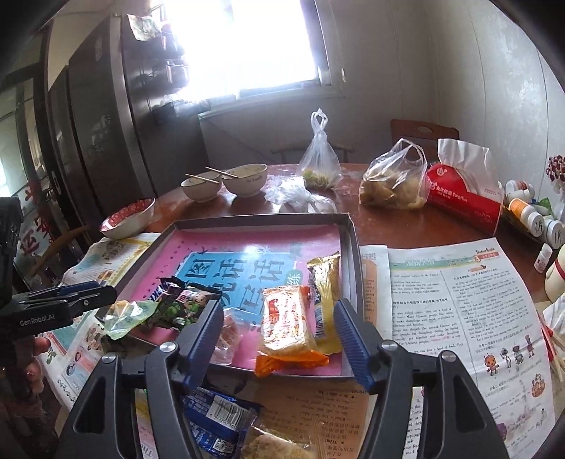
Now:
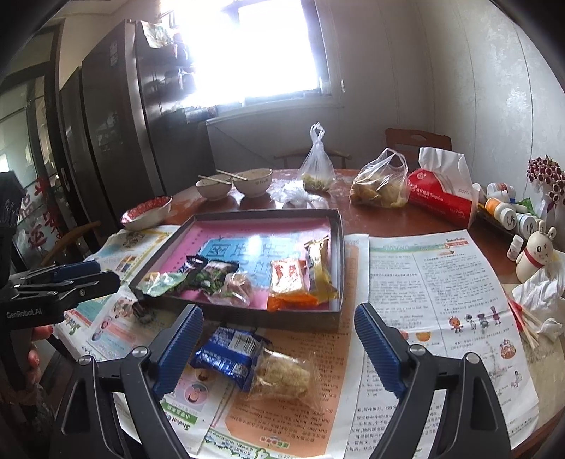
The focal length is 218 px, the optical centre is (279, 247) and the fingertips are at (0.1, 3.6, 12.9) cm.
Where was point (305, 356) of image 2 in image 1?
[309, 425]
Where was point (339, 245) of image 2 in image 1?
[352, 263]
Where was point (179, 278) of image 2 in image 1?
[149, 310]
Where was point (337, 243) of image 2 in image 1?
[350, 260]
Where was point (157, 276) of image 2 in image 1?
[125, 306]
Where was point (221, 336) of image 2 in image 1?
[197, 399]
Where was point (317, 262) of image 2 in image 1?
[326, 294]
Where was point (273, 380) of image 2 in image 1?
out of view
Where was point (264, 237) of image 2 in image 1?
[257, 250]
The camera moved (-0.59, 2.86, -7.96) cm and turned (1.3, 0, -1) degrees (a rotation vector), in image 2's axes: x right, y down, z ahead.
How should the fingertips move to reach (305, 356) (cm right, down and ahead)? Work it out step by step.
Match in image 1: (309, 425)
Lens distortion: too large to triangulate
Estimated depth ~ 20.4 cm
Right of the camera ~ 2.7 cm
Down from the camera ~ 11.3 cm
Offset = (right, down, depth) - fingertips = (2.7, 11.3, 20.4) - (0.1, 3.6, 12.9) = (2.6, 7.7, 7.5) cm
Would the fingertips close on that exact spot? no
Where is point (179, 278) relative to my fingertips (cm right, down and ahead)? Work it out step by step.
Match in image 1: (149, 310)
Lens distortion: too large to triangulate
Estimated depth ~ 27.9 cm
Right of the camera ~ -14.0 cm
Down from the camera ~ 4.4 cm
Offset = (right, down, depth) - fingertips = (-14.0, 4.4, 27.9) - (0.1, 3.6, 12.9) = (-14.1, 0.8, 15.0) cm
Would the fingertips close on that exact spot? no
